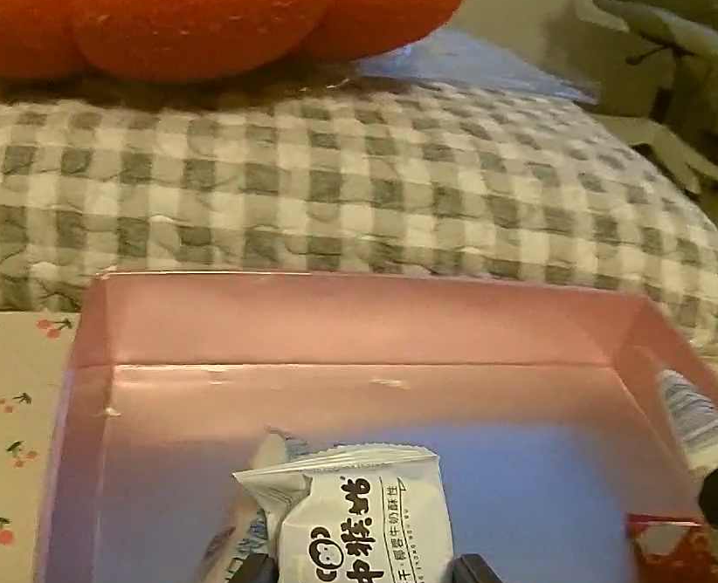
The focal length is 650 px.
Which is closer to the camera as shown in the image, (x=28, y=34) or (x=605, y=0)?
(x=28, y=34)

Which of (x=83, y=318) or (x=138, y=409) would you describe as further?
(x=138, y=409)

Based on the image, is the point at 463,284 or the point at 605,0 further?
the point at 605,0

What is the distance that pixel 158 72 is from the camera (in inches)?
12.52

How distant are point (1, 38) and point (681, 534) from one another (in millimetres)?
389

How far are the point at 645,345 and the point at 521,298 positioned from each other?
7.1 cm

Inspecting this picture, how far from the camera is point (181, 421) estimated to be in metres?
0.239

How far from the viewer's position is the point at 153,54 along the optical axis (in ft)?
0.995

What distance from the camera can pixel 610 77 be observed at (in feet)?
6.886

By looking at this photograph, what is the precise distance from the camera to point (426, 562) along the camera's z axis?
0.448 feet

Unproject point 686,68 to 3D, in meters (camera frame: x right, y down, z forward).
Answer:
(1.092, -0.809, 1.927)

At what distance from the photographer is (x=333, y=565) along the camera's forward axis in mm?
134

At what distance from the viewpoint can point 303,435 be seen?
9.61 inches

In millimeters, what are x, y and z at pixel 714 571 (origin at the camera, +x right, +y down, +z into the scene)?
(121, 89, 180)

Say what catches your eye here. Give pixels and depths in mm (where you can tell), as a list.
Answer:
- pink box (90, 386)
- white packet (361, 578): 133 mm

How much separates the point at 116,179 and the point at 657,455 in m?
0.284

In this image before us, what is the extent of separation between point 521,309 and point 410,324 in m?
0.052

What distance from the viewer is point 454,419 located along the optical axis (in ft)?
0.872
